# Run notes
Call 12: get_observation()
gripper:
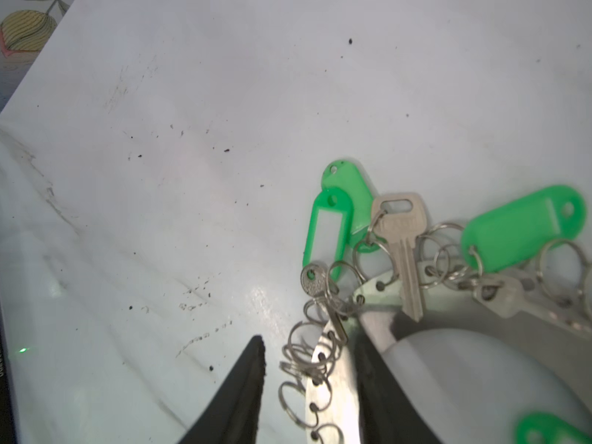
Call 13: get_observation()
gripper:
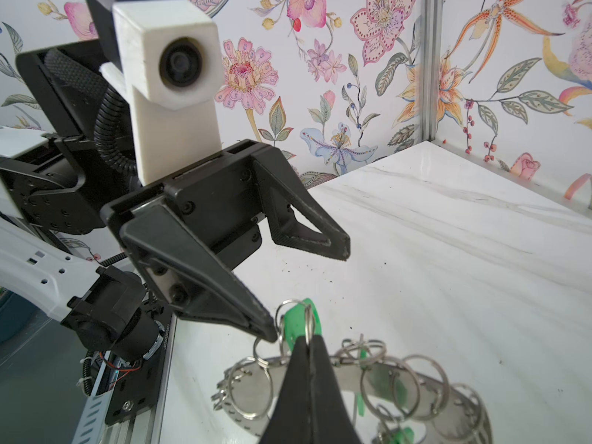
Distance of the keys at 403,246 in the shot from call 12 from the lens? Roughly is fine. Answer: 118 millimetres
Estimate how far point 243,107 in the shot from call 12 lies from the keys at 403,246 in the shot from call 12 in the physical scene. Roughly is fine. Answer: 130 millimetres
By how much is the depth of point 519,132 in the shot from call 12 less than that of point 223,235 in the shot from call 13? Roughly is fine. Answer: 66 millimetres
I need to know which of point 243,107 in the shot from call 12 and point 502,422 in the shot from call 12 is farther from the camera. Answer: Point 243,107 in the shot from call 12
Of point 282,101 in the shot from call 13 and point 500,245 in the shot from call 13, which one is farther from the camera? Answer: Point 282,101 in the shot from call 13
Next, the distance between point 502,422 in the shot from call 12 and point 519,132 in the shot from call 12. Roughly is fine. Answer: 113 millimetres
